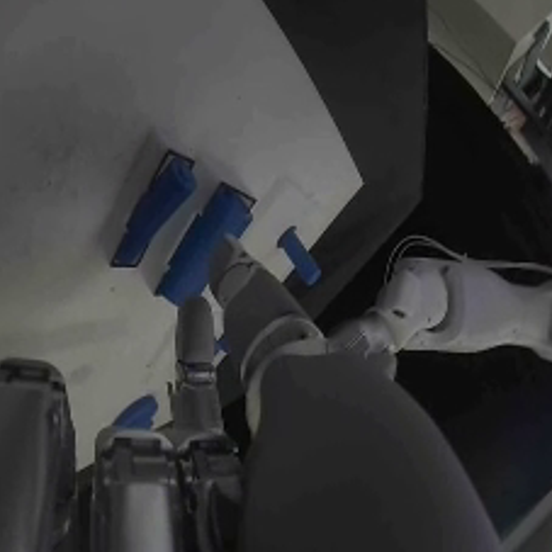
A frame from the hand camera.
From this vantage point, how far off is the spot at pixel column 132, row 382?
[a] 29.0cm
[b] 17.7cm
[a]
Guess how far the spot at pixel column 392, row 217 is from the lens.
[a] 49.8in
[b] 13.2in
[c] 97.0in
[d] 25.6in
[d]
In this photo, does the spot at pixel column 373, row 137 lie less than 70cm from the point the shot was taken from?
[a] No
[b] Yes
[b]
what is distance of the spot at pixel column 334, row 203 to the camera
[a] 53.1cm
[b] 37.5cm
[b]
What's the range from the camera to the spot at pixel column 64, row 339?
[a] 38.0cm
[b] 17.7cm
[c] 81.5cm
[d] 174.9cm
[b]
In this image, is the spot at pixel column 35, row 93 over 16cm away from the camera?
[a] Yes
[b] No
[b]
